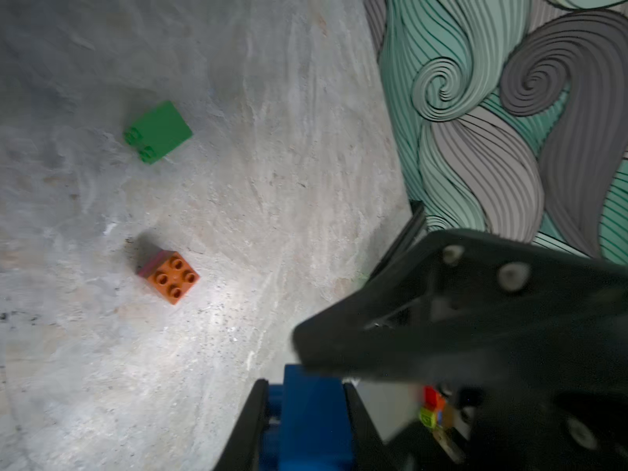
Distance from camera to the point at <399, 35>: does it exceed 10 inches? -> yep
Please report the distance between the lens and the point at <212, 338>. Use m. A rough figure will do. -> 0.29 meters
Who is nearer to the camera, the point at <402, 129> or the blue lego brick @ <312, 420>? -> the blue lego brick @ <312, 420>
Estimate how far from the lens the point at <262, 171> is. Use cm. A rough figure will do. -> 34 centimeters
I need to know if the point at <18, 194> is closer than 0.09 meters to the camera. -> nope
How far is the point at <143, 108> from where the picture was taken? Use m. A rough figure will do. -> 0.24 meters
